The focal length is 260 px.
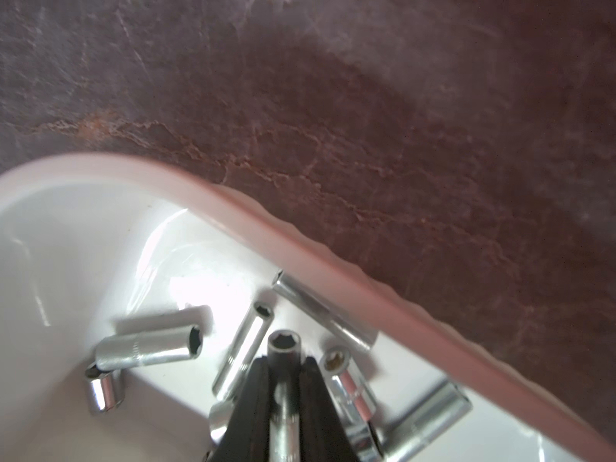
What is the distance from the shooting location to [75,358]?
0.12 metres

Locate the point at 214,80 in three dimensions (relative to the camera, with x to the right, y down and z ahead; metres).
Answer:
(-0.040, -0.059, 0.104)

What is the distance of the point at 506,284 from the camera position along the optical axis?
0.12 m

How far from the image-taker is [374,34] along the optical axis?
10.2 cm

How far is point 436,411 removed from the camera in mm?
135

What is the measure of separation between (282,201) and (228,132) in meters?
0.04

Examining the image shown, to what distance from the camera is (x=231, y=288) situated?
12.2cm

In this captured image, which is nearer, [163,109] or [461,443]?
[163,109]

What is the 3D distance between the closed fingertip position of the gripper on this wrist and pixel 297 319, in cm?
3.2

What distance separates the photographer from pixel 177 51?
102 millimetres

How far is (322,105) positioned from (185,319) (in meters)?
0.11

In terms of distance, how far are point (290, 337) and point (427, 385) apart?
8.5cm

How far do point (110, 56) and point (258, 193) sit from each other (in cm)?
8.3

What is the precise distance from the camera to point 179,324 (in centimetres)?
12.5

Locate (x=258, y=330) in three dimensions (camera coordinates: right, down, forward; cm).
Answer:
(-2.4, 4.3, 11.9)

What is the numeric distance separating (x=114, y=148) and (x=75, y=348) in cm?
9.5

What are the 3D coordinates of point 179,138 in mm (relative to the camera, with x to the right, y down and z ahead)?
(-57, -38, 109)

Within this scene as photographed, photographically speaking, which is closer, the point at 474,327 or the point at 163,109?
the point at 163,109

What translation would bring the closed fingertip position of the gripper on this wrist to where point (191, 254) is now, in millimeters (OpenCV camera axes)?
(-46, -39, 22)

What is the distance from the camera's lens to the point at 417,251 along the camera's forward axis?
121 millimetres

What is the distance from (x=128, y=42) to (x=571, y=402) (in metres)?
0.25

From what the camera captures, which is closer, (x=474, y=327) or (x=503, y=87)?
(x=503, y=87)

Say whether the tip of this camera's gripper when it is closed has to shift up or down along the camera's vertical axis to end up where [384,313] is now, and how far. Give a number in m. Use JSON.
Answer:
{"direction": "up", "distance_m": 0.034}

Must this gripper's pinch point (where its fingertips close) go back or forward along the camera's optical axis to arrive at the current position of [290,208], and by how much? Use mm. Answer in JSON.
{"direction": "forward", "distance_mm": 21}

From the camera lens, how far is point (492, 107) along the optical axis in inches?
4.29
